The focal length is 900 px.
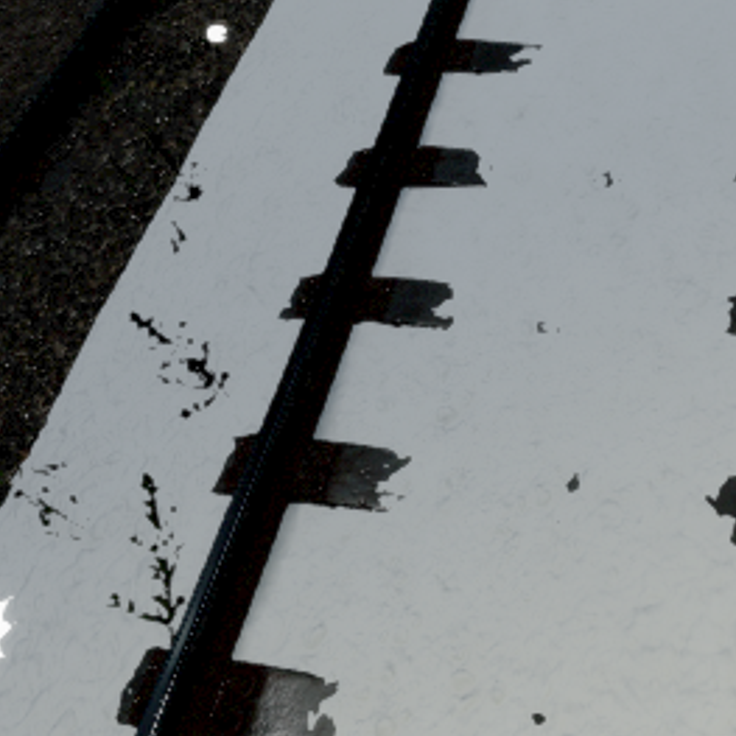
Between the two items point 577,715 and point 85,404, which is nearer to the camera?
point 577,715

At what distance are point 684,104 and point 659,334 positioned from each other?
1.28 meters

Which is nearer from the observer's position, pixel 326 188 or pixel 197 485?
pixel 197 485

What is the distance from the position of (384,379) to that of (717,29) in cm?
240

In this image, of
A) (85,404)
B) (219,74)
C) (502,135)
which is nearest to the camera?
(502,135)

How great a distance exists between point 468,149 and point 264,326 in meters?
1.27

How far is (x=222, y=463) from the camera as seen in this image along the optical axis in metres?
3.98

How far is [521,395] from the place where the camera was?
11.7 ft

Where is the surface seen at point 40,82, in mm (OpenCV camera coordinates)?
(-2079, -1909, 6241)

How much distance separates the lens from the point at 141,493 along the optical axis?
409cm

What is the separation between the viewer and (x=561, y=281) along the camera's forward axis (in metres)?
3.75

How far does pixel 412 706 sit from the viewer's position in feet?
10.6

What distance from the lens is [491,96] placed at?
14.7 feet

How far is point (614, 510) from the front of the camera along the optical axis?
3.20 m

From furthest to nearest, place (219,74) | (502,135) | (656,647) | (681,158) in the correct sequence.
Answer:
(219,74) → (502,135) → (681,158) → (656,647)

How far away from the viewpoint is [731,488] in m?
3.03

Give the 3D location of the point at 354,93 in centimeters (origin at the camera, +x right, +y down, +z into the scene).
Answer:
(-7, -152, 490)

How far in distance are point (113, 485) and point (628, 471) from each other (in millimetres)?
2176

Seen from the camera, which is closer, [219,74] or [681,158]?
[681,158]

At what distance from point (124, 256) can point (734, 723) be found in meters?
3.77

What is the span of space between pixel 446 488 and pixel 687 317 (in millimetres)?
1136

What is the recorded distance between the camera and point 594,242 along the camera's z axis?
12.4 ft

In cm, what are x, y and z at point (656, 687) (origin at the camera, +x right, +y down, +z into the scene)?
(91, 98, 288)
